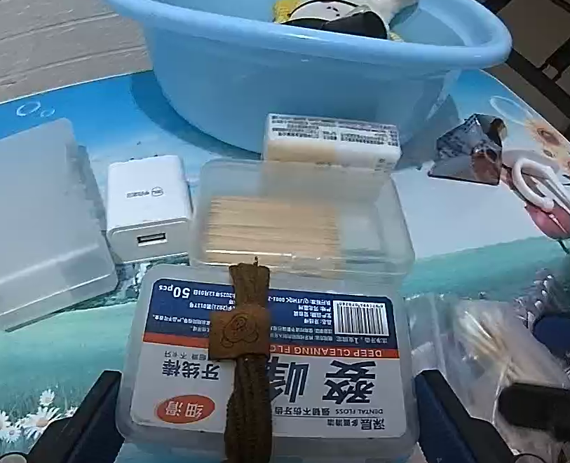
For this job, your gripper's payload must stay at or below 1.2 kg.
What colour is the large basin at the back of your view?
Light blue
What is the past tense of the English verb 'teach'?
Taught
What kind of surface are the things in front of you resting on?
A table with a printed cover
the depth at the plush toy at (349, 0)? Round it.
29 centimetres.
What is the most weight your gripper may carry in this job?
1.2 kg
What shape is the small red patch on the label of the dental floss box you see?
The red patch is an oval.
